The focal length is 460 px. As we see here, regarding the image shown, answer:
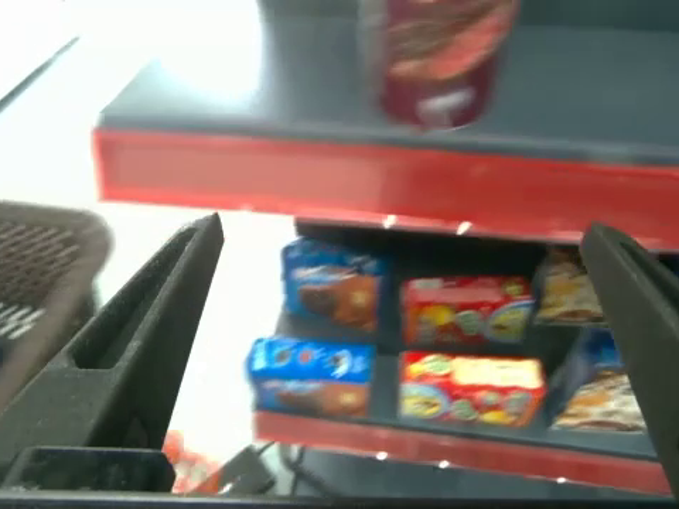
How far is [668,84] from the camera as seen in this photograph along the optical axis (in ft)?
0.814

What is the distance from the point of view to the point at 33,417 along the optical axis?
0.070m

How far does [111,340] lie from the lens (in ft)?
0.287

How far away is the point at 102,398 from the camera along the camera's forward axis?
74 millimetres
